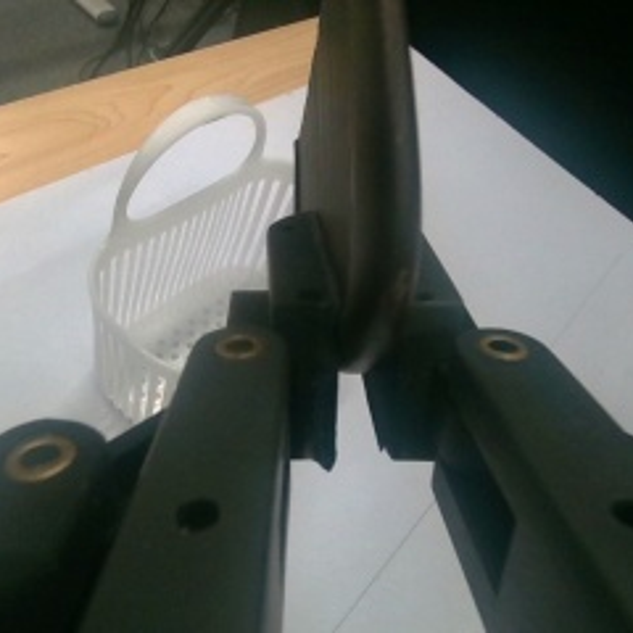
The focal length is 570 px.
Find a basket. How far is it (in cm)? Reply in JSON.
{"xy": [178, 278], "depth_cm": 31.3}
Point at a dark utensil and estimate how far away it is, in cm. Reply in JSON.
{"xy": [362, 185], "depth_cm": 7.5}
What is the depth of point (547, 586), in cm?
5.5
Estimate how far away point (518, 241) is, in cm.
47.4
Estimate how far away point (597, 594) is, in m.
0.047
